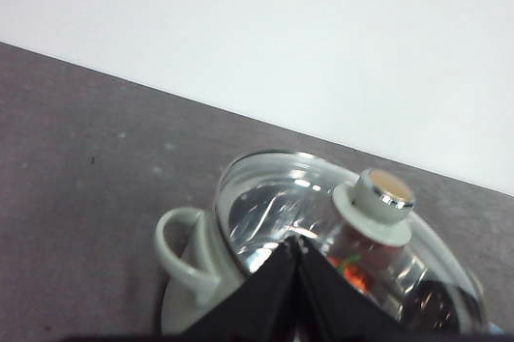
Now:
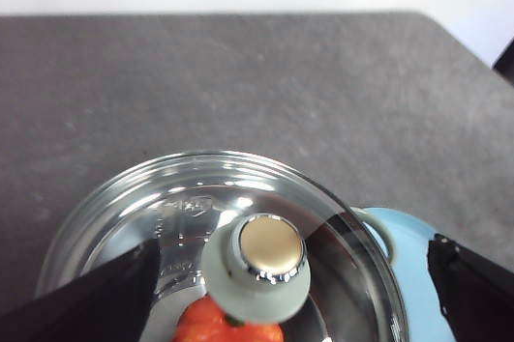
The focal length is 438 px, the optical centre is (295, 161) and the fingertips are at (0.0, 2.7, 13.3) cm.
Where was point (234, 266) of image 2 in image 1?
[361, 190]
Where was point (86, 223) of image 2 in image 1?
[247, 172]
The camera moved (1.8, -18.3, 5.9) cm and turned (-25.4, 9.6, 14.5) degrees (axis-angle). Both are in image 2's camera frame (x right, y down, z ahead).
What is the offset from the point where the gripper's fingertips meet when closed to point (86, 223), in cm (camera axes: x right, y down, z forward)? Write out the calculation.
Same point in image 1: (247, 172)
Lens distortion: small
Without the rotation = (247, 172) rotated by (25.4, -9.6, -14.5) degrees = (141, -11)
Parallax in y = -11 - 223 = -234 px
Pixels from centre = -11 - 161 = -172 px
Depth = (focal length · move down - pixels from centre · move ahead) / parallax = (438 · (-18.3) - (-172) · 5.9) / (-234) = (-8015.4 - (-1014.8)) / (-234) = -7000.6 / (-234) = 29.9 cm
Right of the camera = (x - centre x) · depth / focal length = (86 - 295) · 29.9 / 438 = -14.3 cm
Down from the camera = (y - centre y) · depth / focal length = (223 - 161) · 29.9 / 438 = 4.2 cm
Offset = (right, down, depth) - fingertips = (-14.3, 4.2, 29.9) - (0.0, 2.7, 13.3) = (-14.3, 1.5, 16.6) cm
Between the fingers? no
